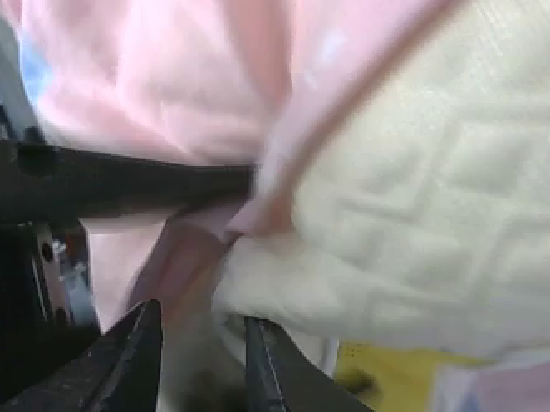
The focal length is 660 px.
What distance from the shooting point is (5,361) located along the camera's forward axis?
14.4cm

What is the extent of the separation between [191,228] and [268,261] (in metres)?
0.035

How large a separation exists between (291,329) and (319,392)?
4.5cm

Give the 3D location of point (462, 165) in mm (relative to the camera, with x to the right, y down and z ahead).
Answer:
(27, -6, 98)

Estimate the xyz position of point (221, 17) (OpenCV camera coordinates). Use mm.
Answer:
(-13, -45, 156)

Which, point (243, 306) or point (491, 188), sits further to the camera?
point (243, 306)

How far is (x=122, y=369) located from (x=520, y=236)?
6.4cm

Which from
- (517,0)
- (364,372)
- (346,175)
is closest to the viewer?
(517,0)

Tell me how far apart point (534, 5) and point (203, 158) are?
10.1cm

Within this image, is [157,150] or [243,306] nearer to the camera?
[243,306]

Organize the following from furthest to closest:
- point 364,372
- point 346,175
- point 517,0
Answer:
1. point 364,372
2. point 346,175
3. point 517,0

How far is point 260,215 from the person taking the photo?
0.448 ft

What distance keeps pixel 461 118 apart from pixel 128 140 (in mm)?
110

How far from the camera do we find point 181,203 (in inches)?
6.02

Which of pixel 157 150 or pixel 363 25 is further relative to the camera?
pixel 157 150

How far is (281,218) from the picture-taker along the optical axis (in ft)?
0.441

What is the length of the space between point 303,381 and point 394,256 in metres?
0.030

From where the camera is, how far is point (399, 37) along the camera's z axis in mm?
96

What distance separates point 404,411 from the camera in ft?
0.558

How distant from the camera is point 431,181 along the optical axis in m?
0.103

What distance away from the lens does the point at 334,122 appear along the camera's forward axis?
110 millimetres

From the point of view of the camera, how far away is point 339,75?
0.342 feet

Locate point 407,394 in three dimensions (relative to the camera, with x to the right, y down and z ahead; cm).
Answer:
(3.4, 4.9, 16.9)
